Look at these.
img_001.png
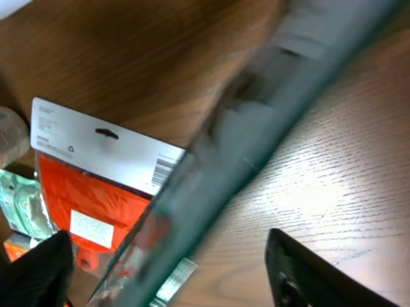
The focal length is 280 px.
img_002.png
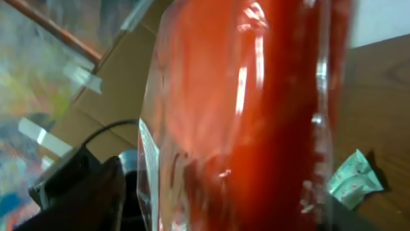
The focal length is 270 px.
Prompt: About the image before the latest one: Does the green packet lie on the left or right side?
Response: left

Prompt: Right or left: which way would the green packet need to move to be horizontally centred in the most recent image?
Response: left

